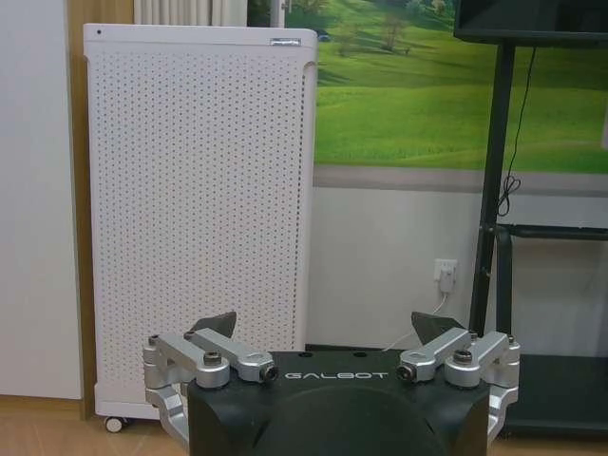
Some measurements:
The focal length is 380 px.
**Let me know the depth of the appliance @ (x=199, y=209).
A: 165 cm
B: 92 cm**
B

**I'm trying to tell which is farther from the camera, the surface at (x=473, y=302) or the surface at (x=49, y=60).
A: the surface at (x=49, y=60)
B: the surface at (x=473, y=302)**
B

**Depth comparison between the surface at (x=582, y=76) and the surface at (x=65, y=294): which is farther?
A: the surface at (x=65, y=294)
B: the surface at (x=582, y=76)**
B

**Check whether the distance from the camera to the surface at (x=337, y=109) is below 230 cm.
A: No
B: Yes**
B

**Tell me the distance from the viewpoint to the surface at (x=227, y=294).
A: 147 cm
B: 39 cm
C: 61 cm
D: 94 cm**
D

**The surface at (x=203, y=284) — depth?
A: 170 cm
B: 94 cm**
B

